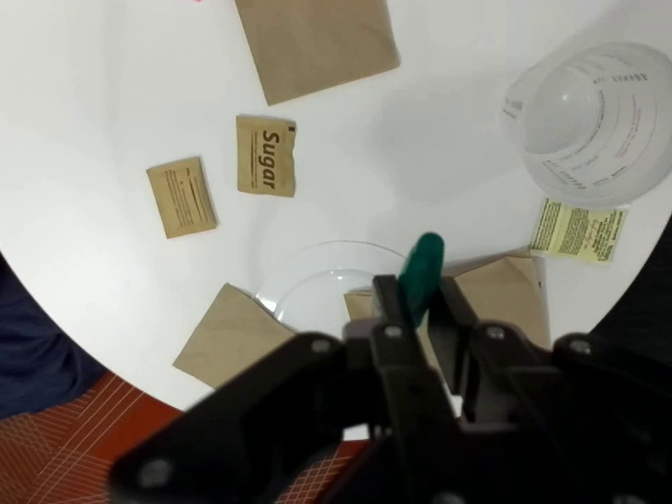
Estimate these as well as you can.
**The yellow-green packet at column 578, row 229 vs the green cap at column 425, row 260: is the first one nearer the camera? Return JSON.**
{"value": false}

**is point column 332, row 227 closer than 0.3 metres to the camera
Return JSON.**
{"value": false}

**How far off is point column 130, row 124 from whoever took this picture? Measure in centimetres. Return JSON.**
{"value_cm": 42.0}

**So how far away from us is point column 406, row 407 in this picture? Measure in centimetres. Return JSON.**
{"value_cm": 9.2}

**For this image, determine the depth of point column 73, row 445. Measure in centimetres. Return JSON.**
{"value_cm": 88.6}

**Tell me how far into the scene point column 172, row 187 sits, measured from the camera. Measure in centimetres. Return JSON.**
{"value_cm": 43.2}

